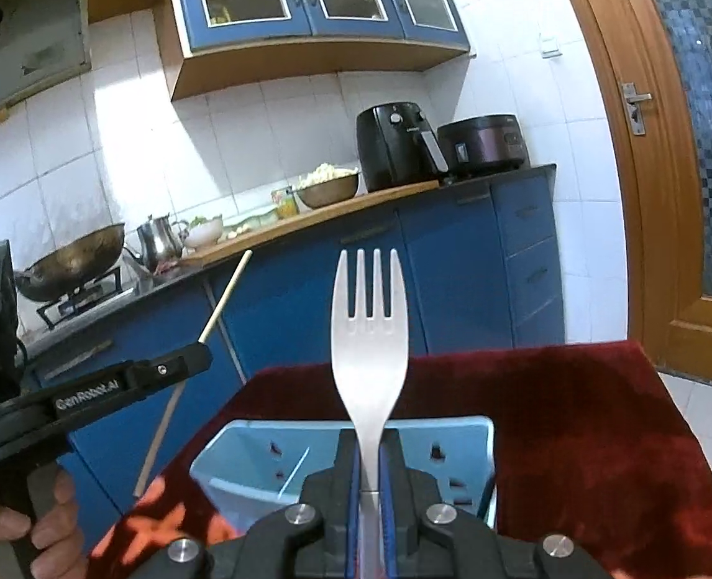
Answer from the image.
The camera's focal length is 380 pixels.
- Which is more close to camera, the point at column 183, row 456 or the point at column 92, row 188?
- Should be the point at column 183, row 456.
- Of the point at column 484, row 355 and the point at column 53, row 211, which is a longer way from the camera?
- It would be the point at column 53, row 211.
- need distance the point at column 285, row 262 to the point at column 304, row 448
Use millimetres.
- Around 539mm, point to point.
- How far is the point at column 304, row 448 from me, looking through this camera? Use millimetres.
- About 246mm.
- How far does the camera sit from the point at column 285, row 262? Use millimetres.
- The depth is 749mm.
